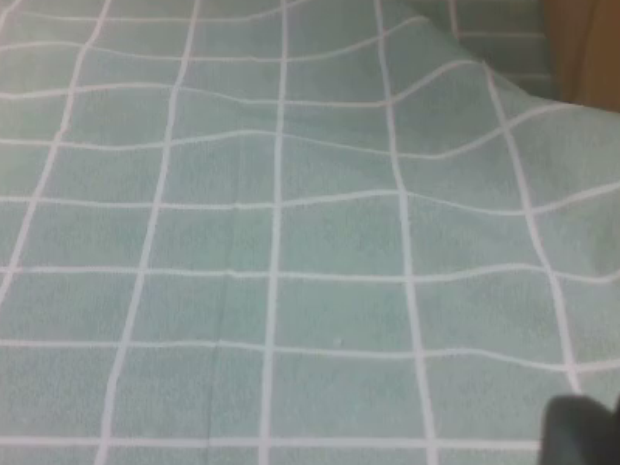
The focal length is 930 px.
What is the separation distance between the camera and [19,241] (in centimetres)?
34.0

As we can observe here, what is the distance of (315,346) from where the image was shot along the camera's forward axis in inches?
11.77

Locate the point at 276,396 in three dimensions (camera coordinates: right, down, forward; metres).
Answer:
(-0.010, 0.050, 0.282)

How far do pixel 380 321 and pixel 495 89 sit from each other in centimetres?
13.6

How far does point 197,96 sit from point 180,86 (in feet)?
0.041

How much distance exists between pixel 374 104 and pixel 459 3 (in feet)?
0.375

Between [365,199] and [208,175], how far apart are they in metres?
0.063

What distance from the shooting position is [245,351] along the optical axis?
29.7 cm

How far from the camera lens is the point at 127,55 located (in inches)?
17.49

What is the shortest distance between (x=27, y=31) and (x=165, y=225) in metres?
0.169

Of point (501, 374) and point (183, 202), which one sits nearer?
point (501, 374)

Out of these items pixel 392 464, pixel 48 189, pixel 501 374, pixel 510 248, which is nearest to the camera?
pixel 392 464

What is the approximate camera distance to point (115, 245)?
0.338 m

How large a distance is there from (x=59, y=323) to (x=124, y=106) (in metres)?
0.134

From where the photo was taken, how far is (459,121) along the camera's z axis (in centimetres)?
39.1

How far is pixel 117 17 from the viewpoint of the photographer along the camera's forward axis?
1.549 ft

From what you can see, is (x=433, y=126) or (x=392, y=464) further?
(x=433, y=126)

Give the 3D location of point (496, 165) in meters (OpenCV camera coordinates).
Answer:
(0.072, -0.026, 0.370)

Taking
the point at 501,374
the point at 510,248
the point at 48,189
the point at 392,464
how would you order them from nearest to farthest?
the point at 392,464, the point at 501,374, the point at 510,248, the point at 48,189

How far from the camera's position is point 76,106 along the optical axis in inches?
16.12

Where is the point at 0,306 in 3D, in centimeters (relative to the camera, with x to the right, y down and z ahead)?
(-10.5, 2.5, 31.3)

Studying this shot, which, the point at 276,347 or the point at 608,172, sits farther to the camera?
the point at 608,172

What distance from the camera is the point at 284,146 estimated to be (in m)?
0.386
